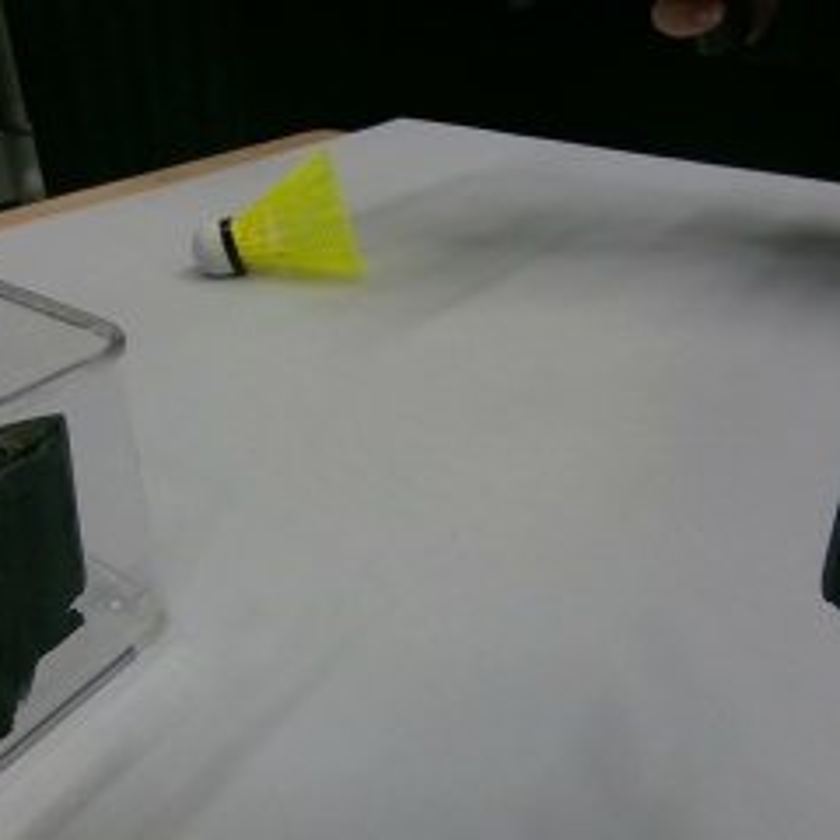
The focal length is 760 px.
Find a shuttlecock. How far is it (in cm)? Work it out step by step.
Location: (285, 229)
Edges: (194, 257), (345, 211)
Size in the image = sqrt((345 - 194)^2 + (257 - 211)^2) = 158 px
Physical size: about 7.9 cm
Depth = focal length * physical size / size in the image = 760 * 7.9 / 158 = 38.0 cm
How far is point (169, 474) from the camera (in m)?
0.24
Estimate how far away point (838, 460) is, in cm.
26.1
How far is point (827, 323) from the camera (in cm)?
35.3
